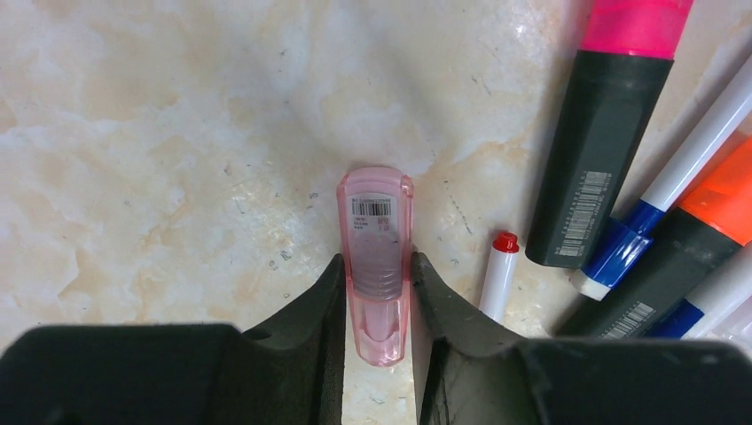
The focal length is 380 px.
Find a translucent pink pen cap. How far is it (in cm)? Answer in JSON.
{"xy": [635, 27], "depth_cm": 10.4}
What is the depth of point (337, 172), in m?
0.14
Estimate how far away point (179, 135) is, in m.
0.13
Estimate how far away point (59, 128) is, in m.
0.13
